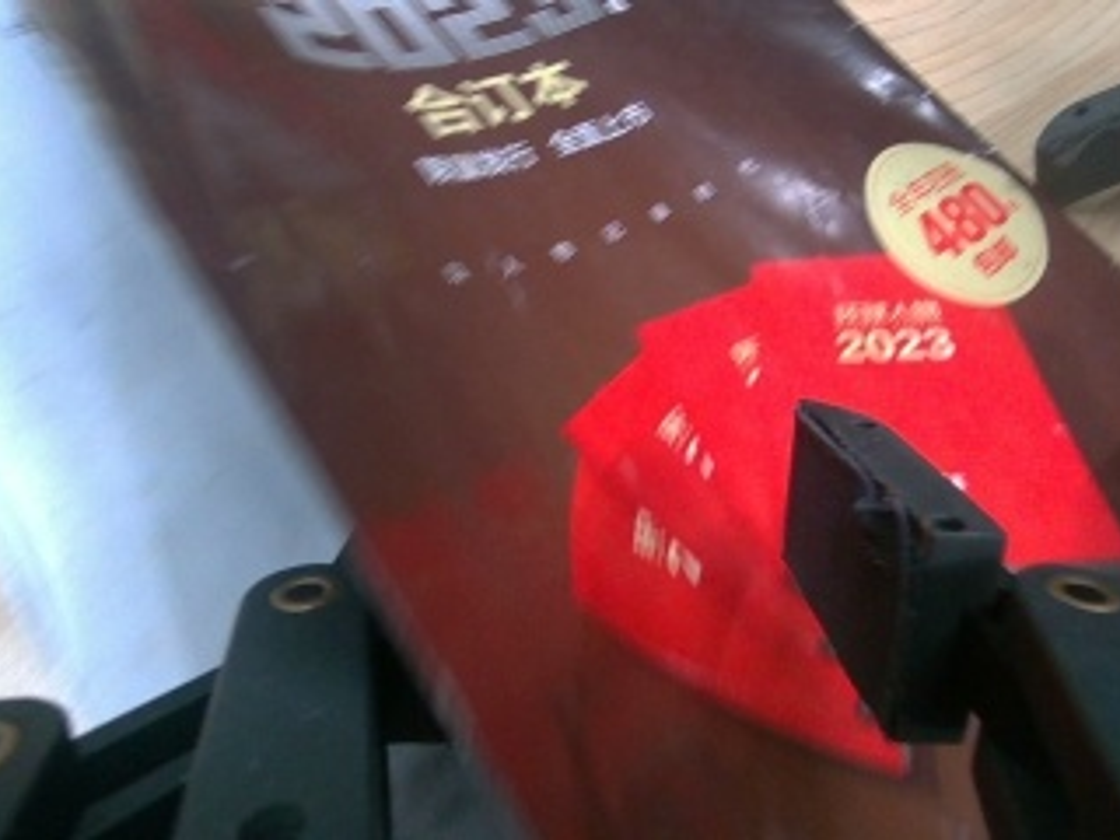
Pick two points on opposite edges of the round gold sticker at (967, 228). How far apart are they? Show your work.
Actual span ≈ 4.4 cm
Edge pixels: (865, 195), (1047, 255)
Span in pixels = √((1047 − 865)² + (255 − 195)²) = 192 px
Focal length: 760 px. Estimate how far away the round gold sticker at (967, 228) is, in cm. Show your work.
Distance = focal length × actual span ÷ span in pixels = 760 × 4.4 ÷ 192 = 17.4 cm
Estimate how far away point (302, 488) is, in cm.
10.7
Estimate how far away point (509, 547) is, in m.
0.097
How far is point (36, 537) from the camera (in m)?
0.109
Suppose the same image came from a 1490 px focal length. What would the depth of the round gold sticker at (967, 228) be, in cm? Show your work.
Distance = focal length × actual span ÷ span in pixels = 1490 × 4.4 ÷ 192 = 34.1 cm
